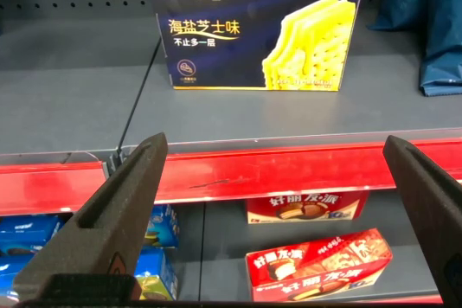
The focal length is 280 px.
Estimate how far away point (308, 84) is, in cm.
28.8
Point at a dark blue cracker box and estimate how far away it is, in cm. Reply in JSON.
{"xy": [22, 233], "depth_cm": 51.3}
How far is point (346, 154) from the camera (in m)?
0.239
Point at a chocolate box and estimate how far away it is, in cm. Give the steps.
Pixel: (334, 205)
Opposite edges: (247, 211), (363, 204)
Size in pixels = sqrt((363 - 247)^2 + (211 - 204)^2) = 116 px
True size: about 26.1 cm
Depth = focal length * true size / size in pixels = 280 * 26.1 / 116 = 63.0 cm
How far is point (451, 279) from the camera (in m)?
0.081
